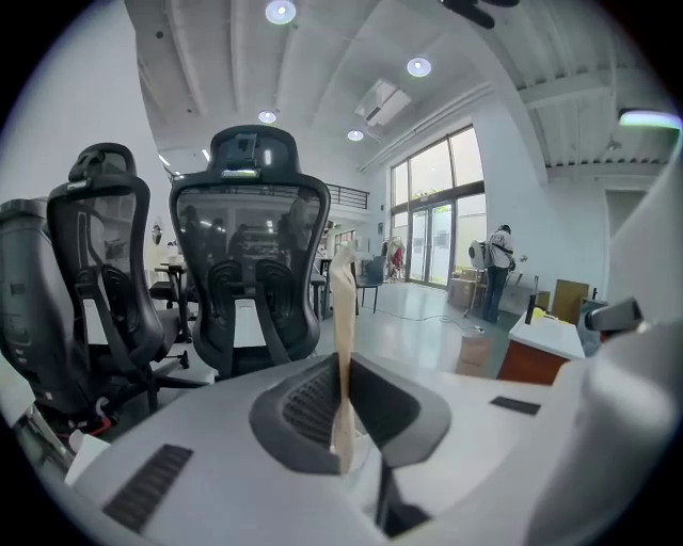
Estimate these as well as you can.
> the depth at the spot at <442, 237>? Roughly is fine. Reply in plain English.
Roughly 381 cm.
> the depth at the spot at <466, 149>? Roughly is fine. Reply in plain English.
Roughly 278 cm.
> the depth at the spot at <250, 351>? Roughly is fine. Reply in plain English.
Roughly 45 cm.
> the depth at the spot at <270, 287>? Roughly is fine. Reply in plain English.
Roughly 53 cm.
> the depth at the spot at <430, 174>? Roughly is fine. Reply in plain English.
Roughly 385 cm.
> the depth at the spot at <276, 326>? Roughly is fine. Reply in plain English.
Roughly 55 cm.
